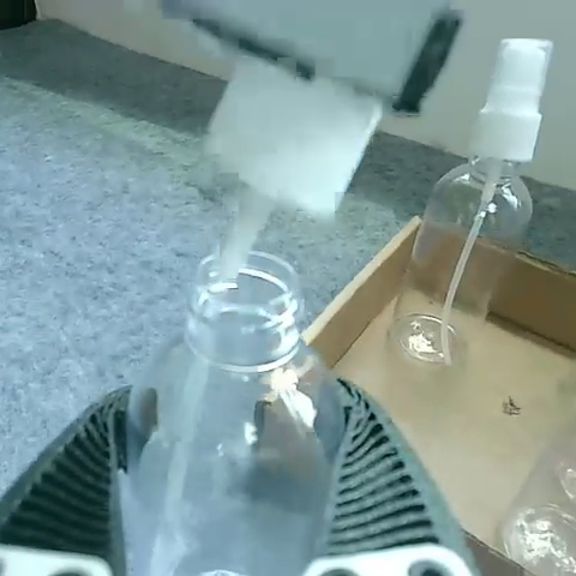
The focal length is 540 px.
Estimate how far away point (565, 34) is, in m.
0.36
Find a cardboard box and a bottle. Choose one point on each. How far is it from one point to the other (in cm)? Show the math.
Cardboard box: at (477, 426), depth ≈ 24.3 cm
Bottle: at (477, 215), depth ≈ 22.2 cm
Difference across the image ≈ 9.2 cm
Depth difference = 24.3 − 22.2 = 2.1 cm
Total distance = √(difference across the image² + depth difference²) = √(9.2² + 2.1²) = 9.4 cm
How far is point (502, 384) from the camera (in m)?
0.26
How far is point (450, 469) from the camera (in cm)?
22.6
